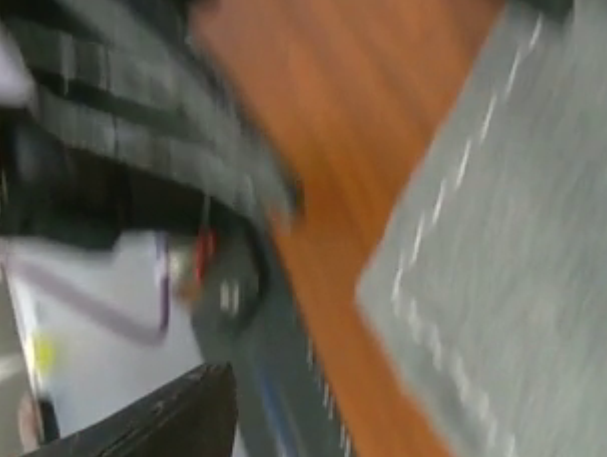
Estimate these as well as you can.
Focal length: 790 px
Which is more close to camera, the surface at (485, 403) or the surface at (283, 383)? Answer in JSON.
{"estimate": "surface at (485, 403)"}
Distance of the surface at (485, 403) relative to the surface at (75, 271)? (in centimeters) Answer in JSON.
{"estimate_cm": 59.9}
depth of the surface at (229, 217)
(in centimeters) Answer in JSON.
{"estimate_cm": 54.7}
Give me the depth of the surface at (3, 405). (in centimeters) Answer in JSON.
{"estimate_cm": 140.2}
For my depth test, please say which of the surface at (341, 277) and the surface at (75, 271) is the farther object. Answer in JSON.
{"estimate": "surface at (75, 271)"}
